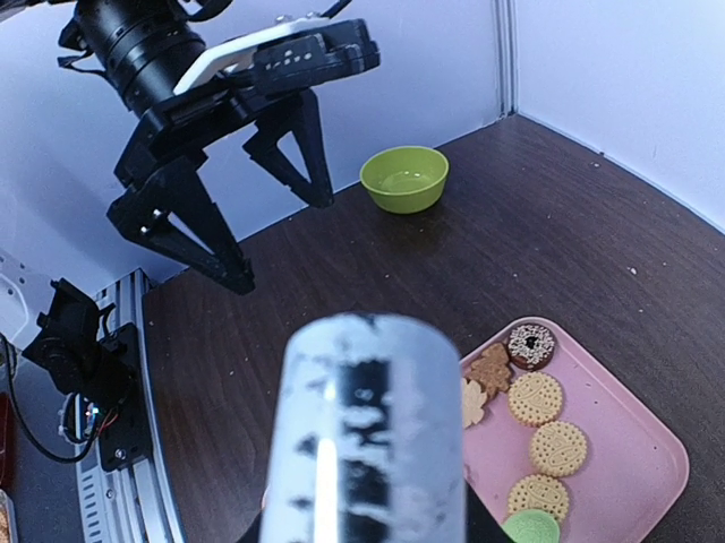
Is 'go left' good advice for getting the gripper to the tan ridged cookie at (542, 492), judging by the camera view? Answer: no
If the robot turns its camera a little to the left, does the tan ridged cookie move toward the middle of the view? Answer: no
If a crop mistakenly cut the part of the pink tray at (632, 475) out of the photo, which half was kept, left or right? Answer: left
